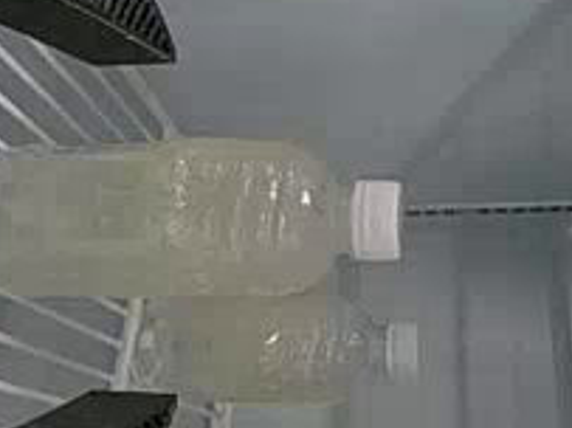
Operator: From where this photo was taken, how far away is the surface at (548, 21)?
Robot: Looks like 11.3 in.
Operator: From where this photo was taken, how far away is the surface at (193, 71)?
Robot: Looks like 14.1 in.
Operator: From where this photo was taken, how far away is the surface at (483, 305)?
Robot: Looks like 19.0 in.
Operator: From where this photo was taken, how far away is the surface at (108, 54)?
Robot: Looks like 7.0 in.
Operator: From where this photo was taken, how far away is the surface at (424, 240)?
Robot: Looks like 20.2 in.
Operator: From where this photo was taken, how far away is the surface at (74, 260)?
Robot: Looks like 9.3 in.
